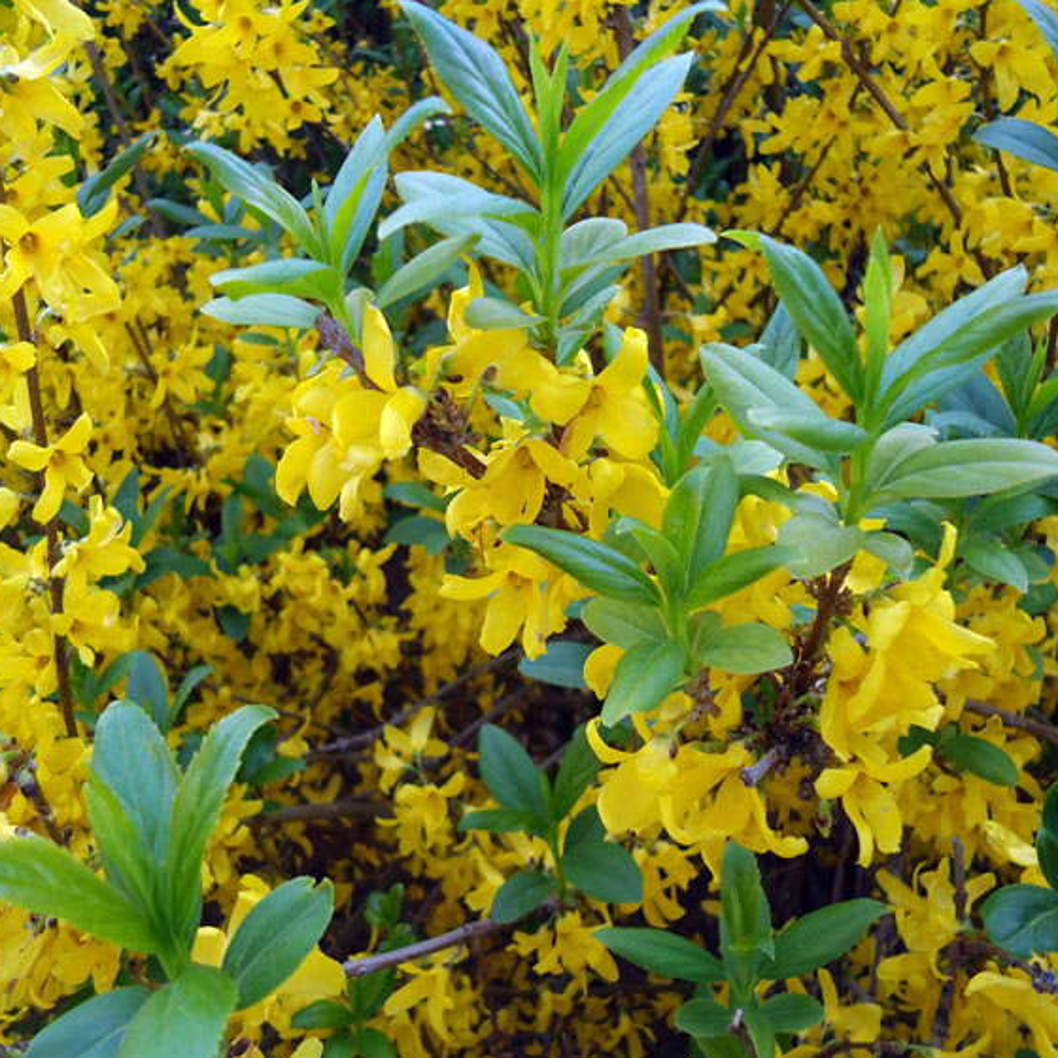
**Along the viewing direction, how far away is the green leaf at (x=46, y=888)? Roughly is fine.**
Close to 33cm.

